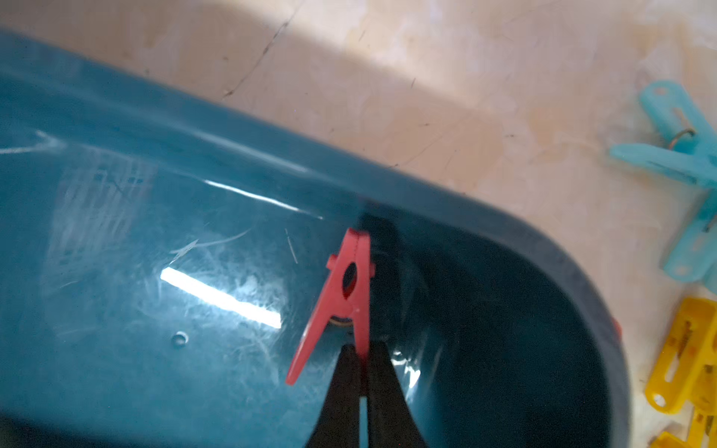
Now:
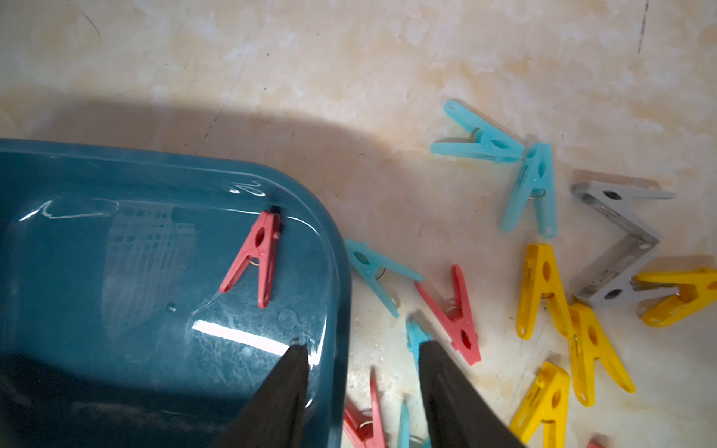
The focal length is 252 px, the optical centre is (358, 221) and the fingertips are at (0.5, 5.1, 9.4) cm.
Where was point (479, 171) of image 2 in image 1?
[657, 192]
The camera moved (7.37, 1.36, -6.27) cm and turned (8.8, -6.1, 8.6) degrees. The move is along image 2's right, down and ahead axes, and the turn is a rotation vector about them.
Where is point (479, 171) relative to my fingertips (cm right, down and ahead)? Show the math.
Match in image 1: (657, 192)
Lens distortion: small
With the camera's turn undone = (657, 192) rotated by (-8.8, 6.1, -8.6) degrees = (717, 177)
Parallax in x = 717 - 479 = 238 px
Pixels from centre = 717 - 358 = 359 px
Depth = (focal length * move right - pixels from centre * move ahead) / parallax = (252 * 7.37 - 359 * (-6.27)) / 238 = (1857.24 - (-2250.93)) / 238 = 4108.17 / 238 = 17.3 cm
Right of the camera ≈ 8.4 cm
Down from the camera ≈ -3.2 cm
From the fingertips = (right, down, depth) - fingertips = (8.4, -3.2, 17.3) - (0.5, 5.1, 9.4) = (7.9, -8.3, 7.9) cm
Is that point where the fingertips would close? no
